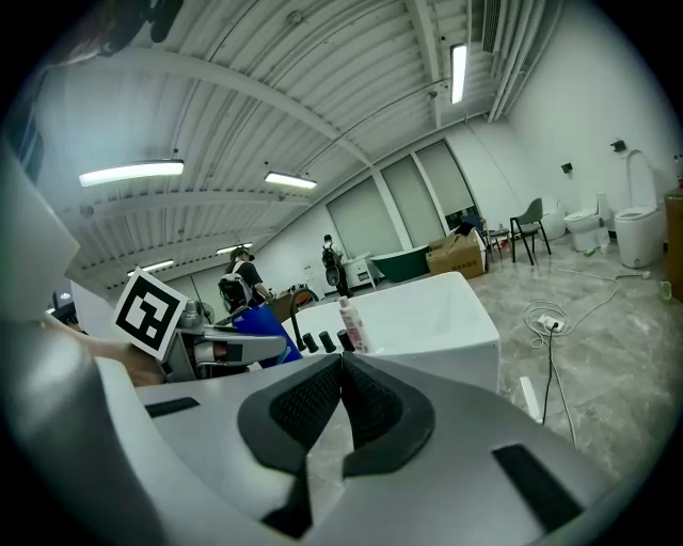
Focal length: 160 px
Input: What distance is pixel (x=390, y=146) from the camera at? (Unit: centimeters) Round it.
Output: 299 cm.
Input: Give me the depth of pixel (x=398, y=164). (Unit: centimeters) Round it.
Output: 333 cm.
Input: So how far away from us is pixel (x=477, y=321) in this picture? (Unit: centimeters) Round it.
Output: 42 cm.
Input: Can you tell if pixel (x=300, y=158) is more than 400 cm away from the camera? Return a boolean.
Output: False
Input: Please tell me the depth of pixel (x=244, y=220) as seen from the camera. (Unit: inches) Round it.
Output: 150 in.
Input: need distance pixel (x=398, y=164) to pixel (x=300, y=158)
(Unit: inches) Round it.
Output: 91 in.
